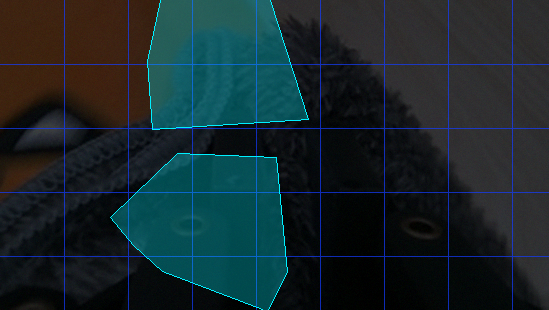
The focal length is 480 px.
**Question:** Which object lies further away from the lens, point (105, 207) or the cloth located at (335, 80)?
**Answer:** the cloth located at (335, 80)

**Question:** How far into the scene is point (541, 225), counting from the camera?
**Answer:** 0.193 meters

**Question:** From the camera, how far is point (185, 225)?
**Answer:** 0.072 meters

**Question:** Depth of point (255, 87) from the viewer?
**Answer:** 0.115 meters

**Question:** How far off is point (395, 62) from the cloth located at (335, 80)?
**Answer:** 0.126 meters

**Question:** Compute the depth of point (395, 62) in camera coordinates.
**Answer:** 0.236 meters

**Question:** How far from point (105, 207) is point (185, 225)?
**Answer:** 0.024 meters

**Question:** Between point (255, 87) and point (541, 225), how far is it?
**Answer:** 0.136 meters

